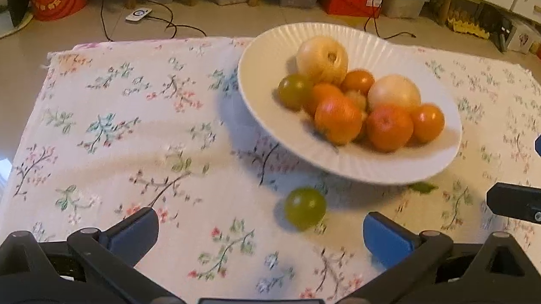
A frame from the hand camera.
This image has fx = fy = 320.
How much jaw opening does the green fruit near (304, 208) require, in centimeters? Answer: About 2.9 centimeters.
